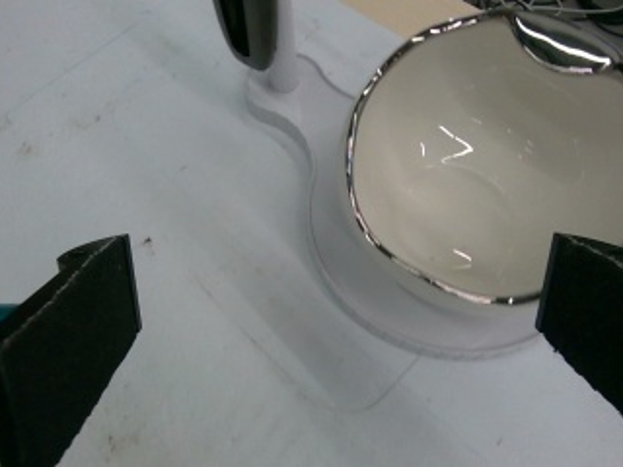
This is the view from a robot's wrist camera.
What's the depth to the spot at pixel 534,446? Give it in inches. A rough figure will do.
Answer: The spot at pixel 534,446 has a depth from the camera of 8 inches.
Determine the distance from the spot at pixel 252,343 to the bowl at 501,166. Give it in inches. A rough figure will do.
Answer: The distance from the spot at pixel 252,343 to the bowl at 501,166 is 7 inches.
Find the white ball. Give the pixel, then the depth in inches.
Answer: I can't answer that: there isn't a white ball in the photo.
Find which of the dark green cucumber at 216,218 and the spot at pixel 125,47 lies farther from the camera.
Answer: This image doesn't seem to have a dark green cucumber in it.
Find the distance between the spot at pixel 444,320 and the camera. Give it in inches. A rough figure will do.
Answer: The spot at pixel 444,320 is at a depth of 9 inches.
